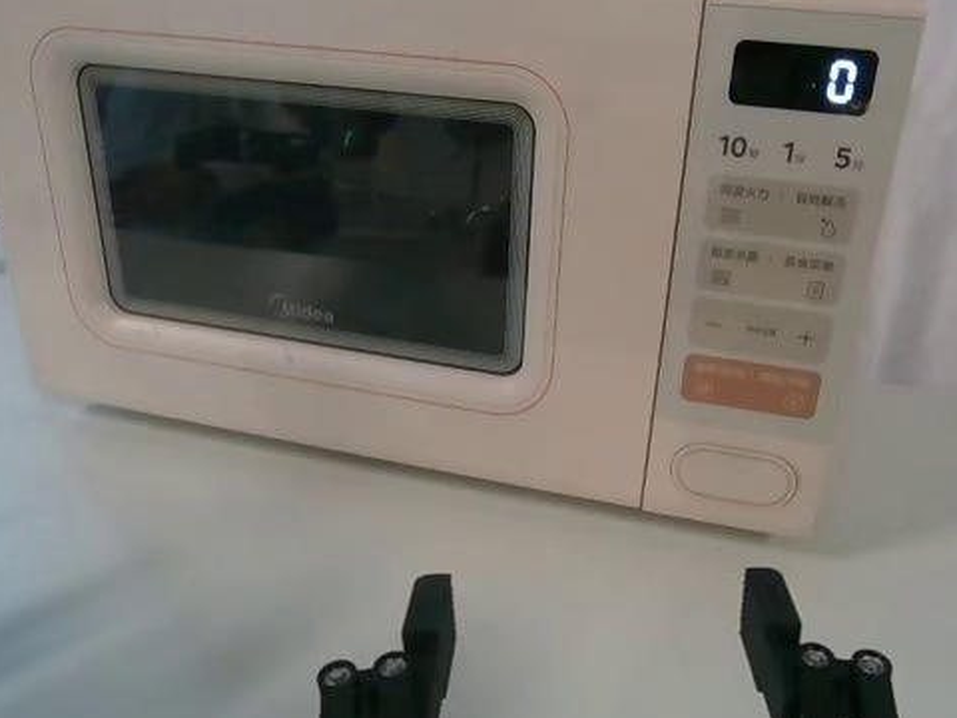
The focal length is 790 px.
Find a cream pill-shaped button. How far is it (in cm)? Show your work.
Position in the image: (732, 475)
Opposite edges: (672, 465), (796, 486)
Size in pixels = √((796 − 672)² + (486 − 465)²) = 126 px
Actual size ≈ 5.7 cm
Depth = focal length × actual size ÷ size in pixels = 790 × 5.7 ÷ 126 = 35.7 cm
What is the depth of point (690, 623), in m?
0.331
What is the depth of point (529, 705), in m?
0.287
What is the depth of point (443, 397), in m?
0.380
